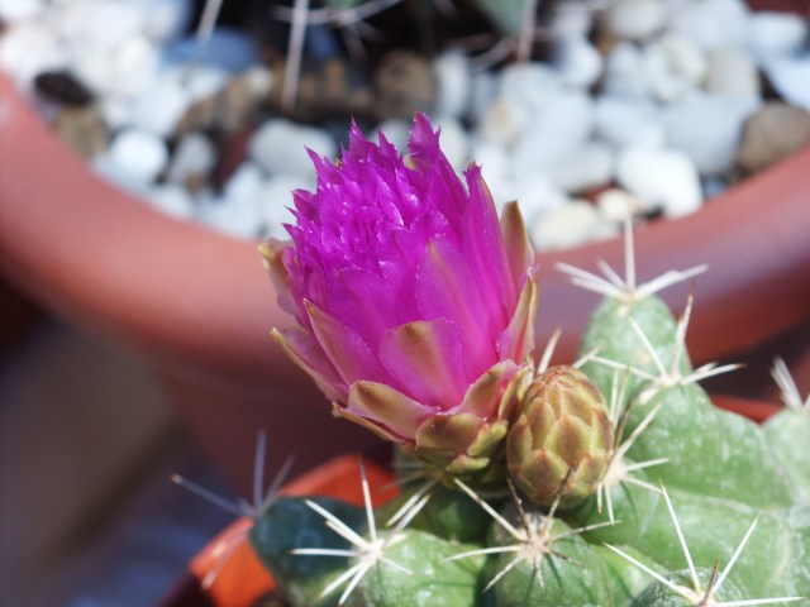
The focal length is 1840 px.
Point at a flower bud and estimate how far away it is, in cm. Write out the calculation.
Pixel: (560, 438)
Endpoints: (549, 505), (570, 367)
Size in the image = √((570 − 549)² + (505 − 367)²) = 140 px
Actual size ≈ 1.8 cm
Depth = focal length × actual size / size in the image = 1840 × 1.8 / 140 = 23.7 cm
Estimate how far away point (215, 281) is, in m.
0.343
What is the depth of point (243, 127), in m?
0.422
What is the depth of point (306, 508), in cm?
27.7
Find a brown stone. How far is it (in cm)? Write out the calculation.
Pixel: (404, 85)
Endpoints: (396, 116), (411, 52)
Size in the image = √((411 − 396)² + (116 − 52)²) = 66 px
Actual size ≈ 1.5 cm
Depth = focal length × actual size / size in the image = 1840 × 1.5 / 66 = 41.8 cm
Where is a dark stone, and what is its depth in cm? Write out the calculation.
Pixel: (62, 89)
Endpoints: (34, 79), (94, 98)
Size in the image = √((94 − 34)² + (98 − 79)²) = 63 px
Actual size ≈ 1.5 cm
Depth = focal length × actual size / size in the image = 1840 × 1.5 / 63 = 43.8 cm
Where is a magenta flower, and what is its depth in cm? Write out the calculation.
Pixel: (410, 297)
Endpoints: (352, 128), (471, 469)
Size in the image = √((471 − 352)² + (469 − 128)²) = 361 px
Actual size ≈ 4.6 cm
Depth = focal length × actual size / size in the image = 1840 × 4.6 / 361 = 23.4 cm
